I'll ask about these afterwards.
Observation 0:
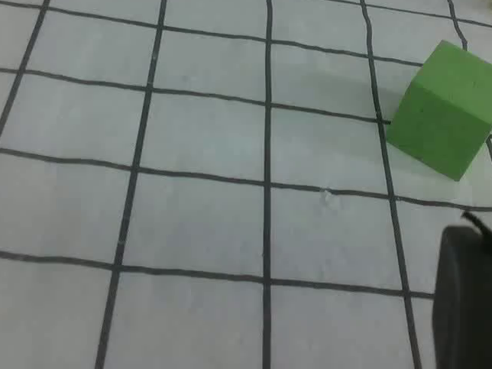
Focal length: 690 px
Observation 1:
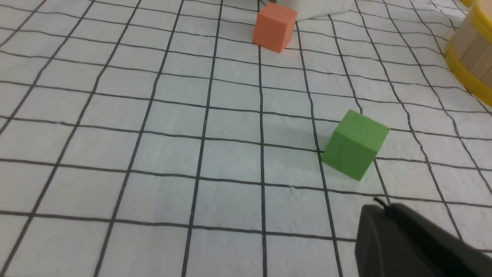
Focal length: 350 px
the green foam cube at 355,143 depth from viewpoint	0.256 metres
